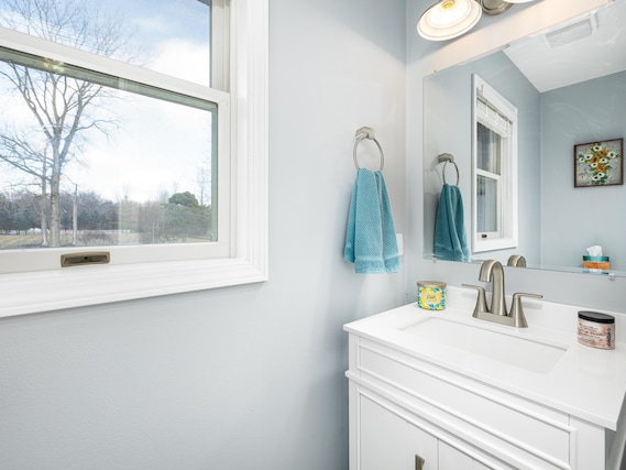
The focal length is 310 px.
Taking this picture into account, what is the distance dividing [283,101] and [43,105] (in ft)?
2.17

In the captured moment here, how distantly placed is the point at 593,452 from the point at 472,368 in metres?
0.24

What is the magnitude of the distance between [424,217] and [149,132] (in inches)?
46.4

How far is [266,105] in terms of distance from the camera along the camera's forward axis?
3.31ft

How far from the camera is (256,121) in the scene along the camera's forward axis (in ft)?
3.27

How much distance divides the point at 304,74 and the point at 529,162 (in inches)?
35.0

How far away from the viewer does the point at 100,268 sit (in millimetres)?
774

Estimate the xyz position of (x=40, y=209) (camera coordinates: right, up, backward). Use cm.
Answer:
(-66, 6, -74)

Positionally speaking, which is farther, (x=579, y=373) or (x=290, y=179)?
(x=290, y=179)

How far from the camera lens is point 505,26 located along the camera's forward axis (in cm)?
121

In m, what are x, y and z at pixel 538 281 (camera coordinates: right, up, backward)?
(0.82, -0.17, -1.14)

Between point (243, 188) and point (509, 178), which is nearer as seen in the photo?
point (243, 188)

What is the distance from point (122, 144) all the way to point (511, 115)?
135cm

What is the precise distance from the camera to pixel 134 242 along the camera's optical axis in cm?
86

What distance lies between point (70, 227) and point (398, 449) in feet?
3.66

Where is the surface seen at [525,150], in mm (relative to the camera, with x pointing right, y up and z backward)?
(787, 314, -1158)

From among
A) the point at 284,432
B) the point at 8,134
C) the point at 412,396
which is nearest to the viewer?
the point at 8,134

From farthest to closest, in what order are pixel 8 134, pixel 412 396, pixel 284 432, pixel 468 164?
pixel 468 164, pixel 284 432, pixel 412 396, pixel 8 134

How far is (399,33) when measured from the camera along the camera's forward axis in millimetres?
1494

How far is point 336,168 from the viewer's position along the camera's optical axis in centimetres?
122

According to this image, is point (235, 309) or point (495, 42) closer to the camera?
point (235, 309)

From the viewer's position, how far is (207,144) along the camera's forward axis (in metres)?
1.00

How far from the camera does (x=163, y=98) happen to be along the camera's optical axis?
0.91 meters
